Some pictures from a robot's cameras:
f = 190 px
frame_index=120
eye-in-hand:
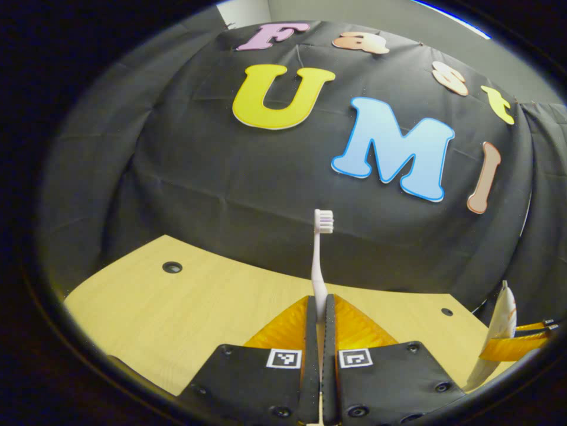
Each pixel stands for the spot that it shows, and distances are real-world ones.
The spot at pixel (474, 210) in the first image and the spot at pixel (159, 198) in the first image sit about 110.1 centimetres from each other.
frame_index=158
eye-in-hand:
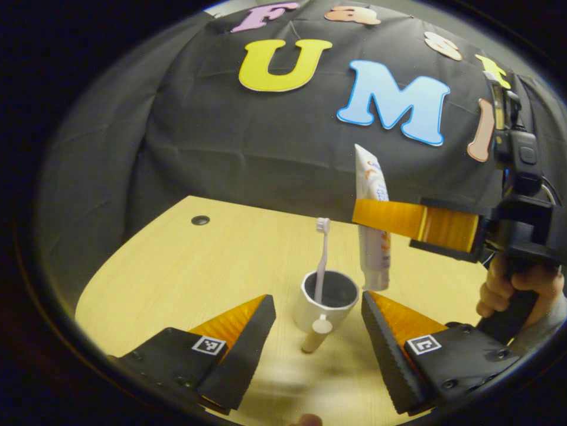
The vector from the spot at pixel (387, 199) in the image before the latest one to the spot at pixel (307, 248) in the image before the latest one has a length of 28.9 centimetres.
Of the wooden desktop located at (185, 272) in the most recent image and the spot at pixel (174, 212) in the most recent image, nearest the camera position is the wooden desktop located at (185, 272) in the most recent image.
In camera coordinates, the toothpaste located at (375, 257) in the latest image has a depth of 16.9 centimetres.
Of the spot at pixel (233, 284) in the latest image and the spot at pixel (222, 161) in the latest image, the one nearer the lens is the spot at pixel (233, 284) in the latest image.
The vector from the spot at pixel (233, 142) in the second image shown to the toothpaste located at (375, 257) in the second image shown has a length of 62.2 centimetres.
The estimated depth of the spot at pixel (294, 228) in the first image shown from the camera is 55.5 centimetres.
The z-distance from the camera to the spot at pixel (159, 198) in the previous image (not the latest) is 60.9 centimetres.
